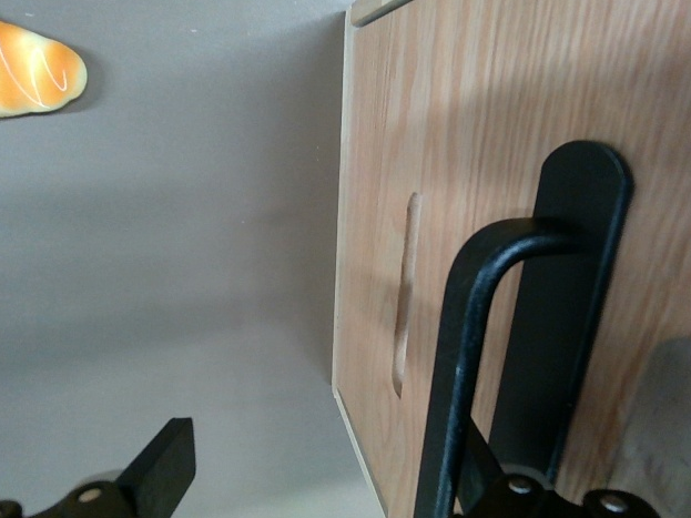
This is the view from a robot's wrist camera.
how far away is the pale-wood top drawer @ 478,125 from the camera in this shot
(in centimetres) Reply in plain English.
Measured from the camera, the pale-wood top drawer @ 478,125 is 16.6 centimetres away.
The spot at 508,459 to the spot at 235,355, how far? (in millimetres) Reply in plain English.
The Euclidean distance from the spot at 508,459 to the spot at 235,355 measures 285 millimetres.
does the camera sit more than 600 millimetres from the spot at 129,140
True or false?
False
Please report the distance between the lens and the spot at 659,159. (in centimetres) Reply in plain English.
The distance from the camera to the spot at 659,159 is 9.7 centimetres.
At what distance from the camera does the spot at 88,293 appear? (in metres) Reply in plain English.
From the viewpoint of this photo, the spot at 88,293 is 0.337 metres away.
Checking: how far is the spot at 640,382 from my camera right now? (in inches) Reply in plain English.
Looking through the camera, the spot at 640,382 is about 4.1 inches away.
